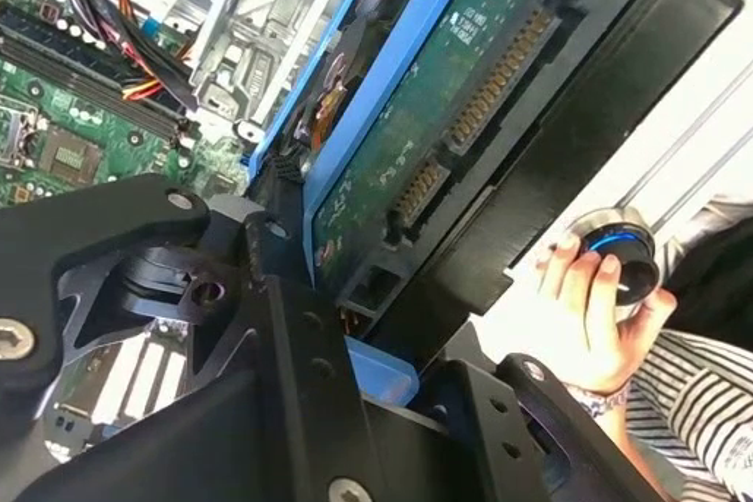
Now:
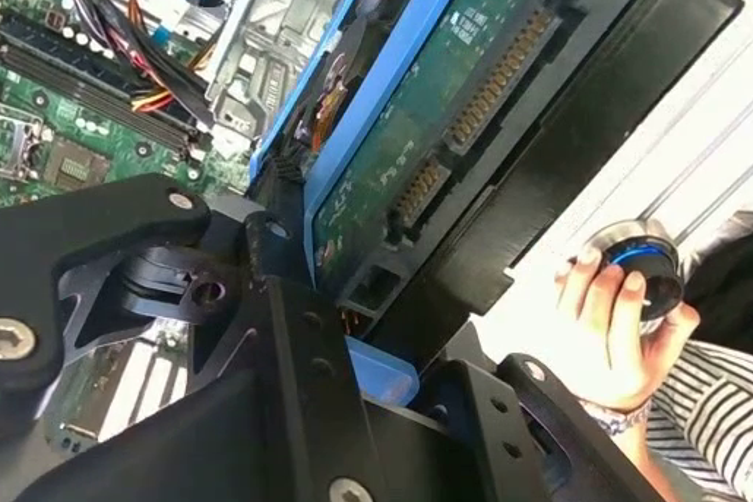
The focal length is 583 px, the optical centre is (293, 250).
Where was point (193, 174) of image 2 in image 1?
[183, 163]
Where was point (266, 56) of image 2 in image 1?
[252, 47]
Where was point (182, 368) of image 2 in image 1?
[174, 353]
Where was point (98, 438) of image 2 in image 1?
[92, 418]
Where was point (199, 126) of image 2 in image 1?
[188, 115]
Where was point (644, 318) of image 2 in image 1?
[621, 302]
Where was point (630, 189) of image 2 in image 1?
[608, 178]
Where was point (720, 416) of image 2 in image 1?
[702, 405]
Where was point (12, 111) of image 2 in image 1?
[8, 101]
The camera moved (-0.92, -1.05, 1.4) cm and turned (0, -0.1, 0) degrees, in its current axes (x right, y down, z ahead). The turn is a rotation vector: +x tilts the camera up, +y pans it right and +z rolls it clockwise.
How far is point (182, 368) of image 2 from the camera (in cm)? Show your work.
In image 1: (174, 353)
Lens distortion: small
Without the rotation = (174, 353) rotated by (0, 0.1, 0) degrees = (175, 353)
Shift in y = 353 − 368 = -15 px
Pixels from centre = 353 − 250 = 103 px
Depth = (focal length × move down − pixels from centre × move ahead) / shift = (583 × (-1.05) − 103 × 1.4) / (-15) = (-612.15 − 144.2) / (-15) = -756.35 / (-15) = 50.4 cm
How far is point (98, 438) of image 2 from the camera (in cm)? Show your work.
In image 1: (92, 418)
Lens distortion: small
Without the rotation = (92, 418) rotated by (0, 0.1, 0) degrees = (93, 418)
Shift in y = 418 − 438 = -20 px
Pixels from centre = 418 − 250 = 168 px
Depth = (focal length × move down − pixels from centre × move ahead) / shift = (583 × (-1.05) − 168 × 1.4) / (-20) = (-612.15 − 235.2) / (-20) = -847.35 / (-20) = 42.4 cm
